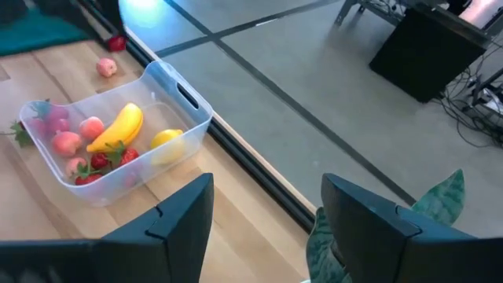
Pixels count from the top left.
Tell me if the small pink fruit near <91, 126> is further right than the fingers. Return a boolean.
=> false
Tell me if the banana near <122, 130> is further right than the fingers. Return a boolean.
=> false
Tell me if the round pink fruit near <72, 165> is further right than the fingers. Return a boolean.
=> false
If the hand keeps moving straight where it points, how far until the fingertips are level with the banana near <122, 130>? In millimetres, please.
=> 243 millimetres
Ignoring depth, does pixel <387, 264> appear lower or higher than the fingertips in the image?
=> lower
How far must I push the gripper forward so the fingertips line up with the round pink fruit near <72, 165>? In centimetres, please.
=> 19.2 centimetres
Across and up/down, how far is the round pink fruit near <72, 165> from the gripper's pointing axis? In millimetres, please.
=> left: 237 millimetres / down: 85 millimetres
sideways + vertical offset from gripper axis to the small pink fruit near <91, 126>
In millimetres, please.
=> left: 232 millimetres / down: 49 millimetres
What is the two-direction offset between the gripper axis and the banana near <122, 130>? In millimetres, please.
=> left: 191 millimetres / down: 56 millimetres
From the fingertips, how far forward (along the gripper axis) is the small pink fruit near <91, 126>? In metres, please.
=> 0.239 metres
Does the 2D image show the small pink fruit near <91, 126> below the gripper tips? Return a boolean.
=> false
